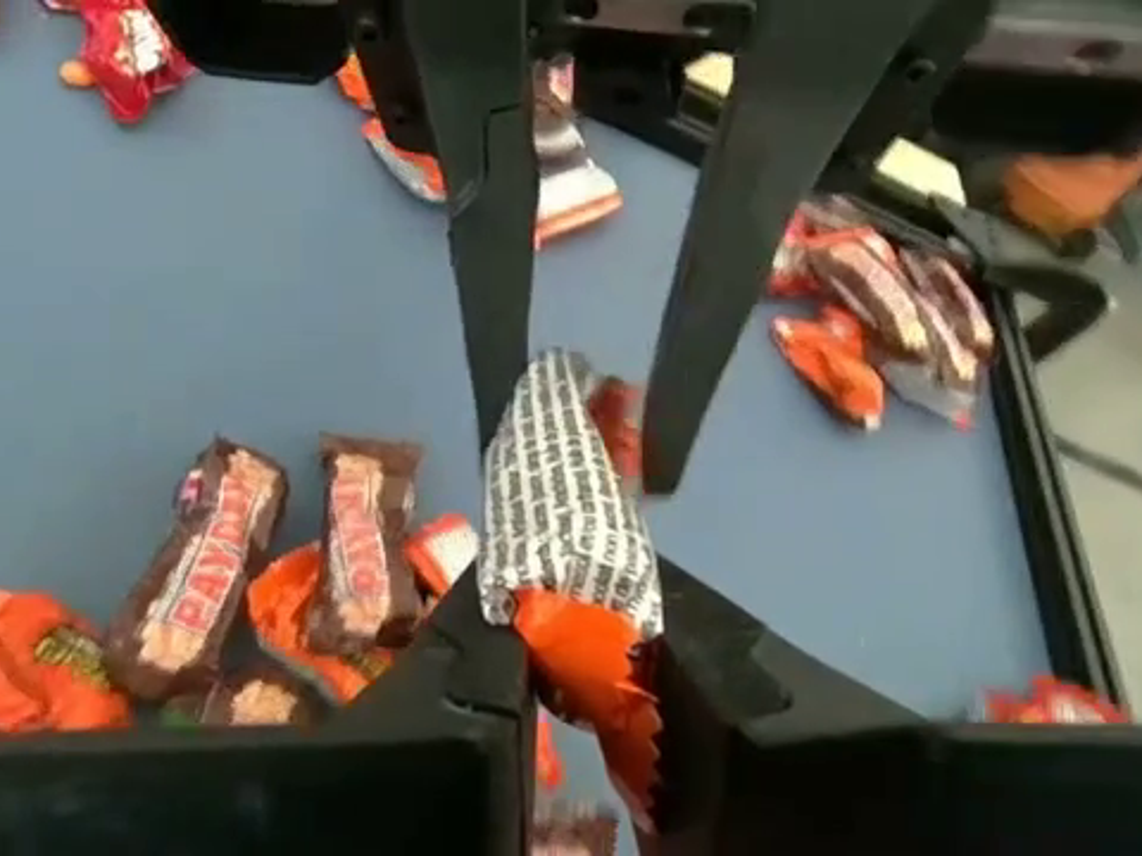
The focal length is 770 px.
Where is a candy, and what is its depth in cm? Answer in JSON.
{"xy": [182, 607], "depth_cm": 23.0}
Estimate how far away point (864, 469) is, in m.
0.409
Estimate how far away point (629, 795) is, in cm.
8.1
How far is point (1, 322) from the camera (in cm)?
29.0
